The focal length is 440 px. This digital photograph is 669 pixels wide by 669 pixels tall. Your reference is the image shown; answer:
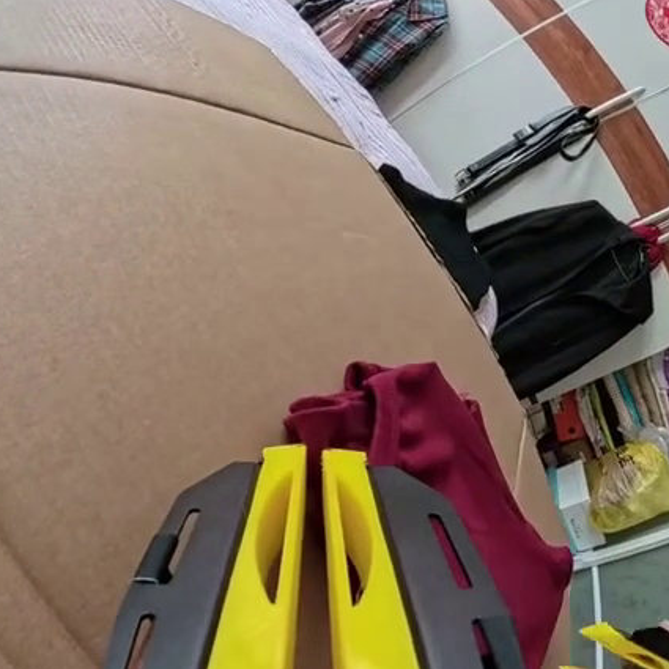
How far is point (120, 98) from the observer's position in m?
0.369

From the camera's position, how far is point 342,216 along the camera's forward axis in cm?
60.1

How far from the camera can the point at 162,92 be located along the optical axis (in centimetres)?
43.5

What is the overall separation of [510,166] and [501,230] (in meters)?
0.428

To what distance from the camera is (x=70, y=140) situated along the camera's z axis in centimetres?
29.2

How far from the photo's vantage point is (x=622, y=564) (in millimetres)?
2179

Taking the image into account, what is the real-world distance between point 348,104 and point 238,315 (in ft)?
4.440

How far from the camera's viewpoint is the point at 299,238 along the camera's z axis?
465mm

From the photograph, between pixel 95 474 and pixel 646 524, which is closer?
pixel 95 474

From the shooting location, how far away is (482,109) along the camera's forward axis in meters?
2.588

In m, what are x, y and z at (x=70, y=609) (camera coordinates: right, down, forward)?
(-0.116, 0.113, 0.142)

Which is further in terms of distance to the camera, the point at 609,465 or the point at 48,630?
the point at 609,465

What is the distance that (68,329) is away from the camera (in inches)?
8.49

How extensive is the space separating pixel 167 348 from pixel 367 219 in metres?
0.481

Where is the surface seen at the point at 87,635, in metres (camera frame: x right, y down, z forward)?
(-0.109, 0.125, 0.141)

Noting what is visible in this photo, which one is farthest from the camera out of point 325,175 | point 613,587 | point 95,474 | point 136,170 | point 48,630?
point 613,587

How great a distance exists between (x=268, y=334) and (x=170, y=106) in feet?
0.945

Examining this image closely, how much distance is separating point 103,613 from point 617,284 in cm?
278.1

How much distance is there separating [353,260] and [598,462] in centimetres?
284.8

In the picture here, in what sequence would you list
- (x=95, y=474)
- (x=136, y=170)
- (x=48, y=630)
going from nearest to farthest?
(x=48, y=630) → (x=95, y=474) → (x=136, y=170)

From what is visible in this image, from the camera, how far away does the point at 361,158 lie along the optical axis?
2.881 ft

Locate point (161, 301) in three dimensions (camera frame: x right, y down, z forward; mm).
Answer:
(-110, -25, 274)

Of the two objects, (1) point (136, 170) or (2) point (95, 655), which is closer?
(2) point (95, 655)
